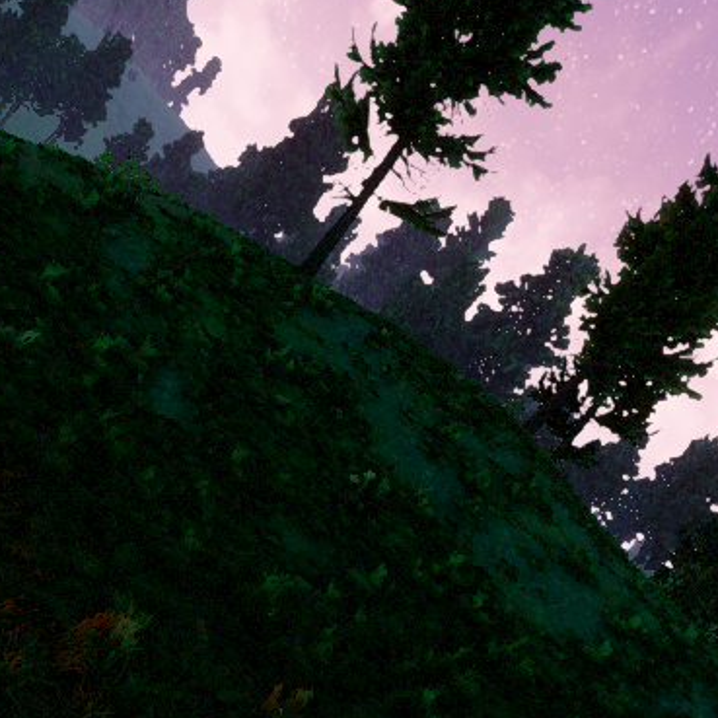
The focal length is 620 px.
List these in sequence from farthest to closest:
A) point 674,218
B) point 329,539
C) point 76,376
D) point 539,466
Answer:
1. point 674,218
2. point 539,466
3. point 329,539
4. point 76,376

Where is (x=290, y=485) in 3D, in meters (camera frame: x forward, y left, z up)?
(8.83, 1.01, -1.88)

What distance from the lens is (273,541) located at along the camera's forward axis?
21.7ft

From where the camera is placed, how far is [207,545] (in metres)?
5.11

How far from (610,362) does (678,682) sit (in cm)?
1312

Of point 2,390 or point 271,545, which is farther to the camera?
point 271,545

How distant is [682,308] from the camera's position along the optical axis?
20.1 m

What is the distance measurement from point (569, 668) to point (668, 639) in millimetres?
3667

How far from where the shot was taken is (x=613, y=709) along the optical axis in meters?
7.44

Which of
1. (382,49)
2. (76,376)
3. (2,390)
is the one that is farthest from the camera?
(382,49)

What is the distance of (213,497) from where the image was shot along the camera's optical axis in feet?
21.6

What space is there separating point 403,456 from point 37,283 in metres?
7.06

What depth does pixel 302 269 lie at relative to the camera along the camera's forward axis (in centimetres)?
1828

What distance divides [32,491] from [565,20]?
1942 cm

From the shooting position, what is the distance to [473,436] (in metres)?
14.5

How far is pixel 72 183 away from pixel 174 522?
9486 mm

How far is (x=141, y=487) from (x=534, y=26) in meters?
16.6

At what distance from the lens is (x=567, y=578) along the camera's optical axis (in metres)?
11.3

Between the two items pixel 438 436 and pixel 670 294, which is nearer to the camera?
pixel 438 436

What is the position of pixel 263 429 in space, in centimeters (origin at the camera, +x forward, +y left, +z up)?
(1000, 157, -119)

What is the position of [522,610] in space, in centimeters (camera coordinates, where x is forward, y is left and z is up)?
(927, -248, -388)

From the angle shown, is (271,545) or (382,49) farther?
(382,49)

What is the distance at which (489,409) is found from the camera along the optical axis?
1661 centimetres
